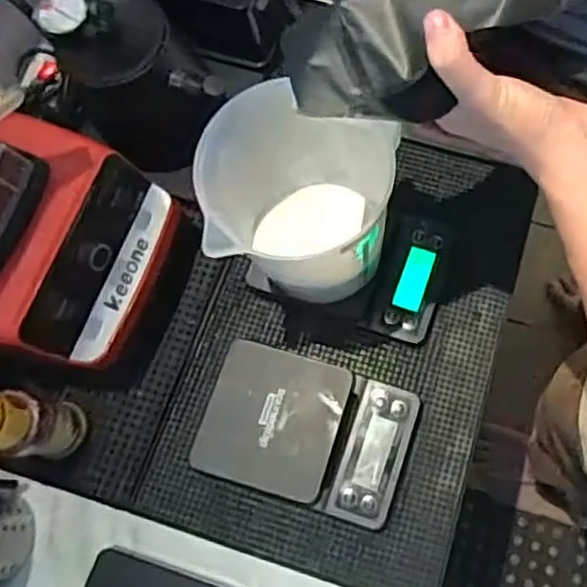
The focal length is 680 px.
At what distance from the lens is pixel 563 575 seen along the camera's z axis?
1304 millimetres

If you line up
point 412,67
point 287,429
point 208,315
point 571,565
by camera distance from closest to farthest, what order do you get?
point 412,67 → point 287,429 → point 208,315 → point 571,565

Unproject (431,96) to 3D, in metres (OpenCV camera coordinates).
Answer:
(0.081, -0.116, 0.386)

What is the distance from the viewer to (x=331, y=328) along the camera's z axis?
2.348ft

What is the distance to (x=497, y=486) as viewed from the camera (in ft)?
4.428

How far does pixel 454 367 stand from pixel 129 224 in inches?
13.26

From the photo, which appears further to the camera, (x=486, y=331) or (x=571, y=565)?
(x=571, y=565)

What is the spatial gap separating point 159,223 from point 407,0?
36.3 cm

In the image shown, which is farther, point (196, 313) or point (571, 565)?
point (571, 565)

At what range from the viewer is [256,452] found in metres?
0.661

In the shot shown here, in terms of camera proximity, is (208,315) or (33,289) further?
(208,315)

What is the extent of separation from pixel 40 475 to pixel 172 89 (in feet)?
1.245

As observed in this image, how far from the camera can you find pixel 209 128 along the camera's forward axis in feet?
1.697

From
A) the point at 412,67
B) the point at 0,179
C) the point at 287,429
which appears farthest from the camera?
the point at 287,429

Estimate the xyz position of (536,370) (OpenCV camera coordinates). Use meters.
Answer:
(0.491, 0.155, 1.339)

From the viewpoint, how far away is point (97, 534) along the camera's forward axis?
67.9 cm

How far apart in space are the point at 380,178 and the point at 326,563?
361mm

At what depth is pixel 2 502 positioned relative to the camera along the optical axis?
68.8 cm

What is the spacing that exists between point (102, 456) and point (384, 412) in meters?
0.273

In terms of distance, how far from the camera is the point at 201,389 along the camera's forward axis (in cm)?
71.5

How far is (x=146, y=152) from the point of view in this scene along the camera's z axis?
0.723 metres

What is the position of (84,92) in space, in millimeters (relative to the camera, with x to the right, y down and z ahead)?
(-185, -183, 639)

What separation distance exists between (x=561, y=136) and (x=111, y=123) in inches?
18.26
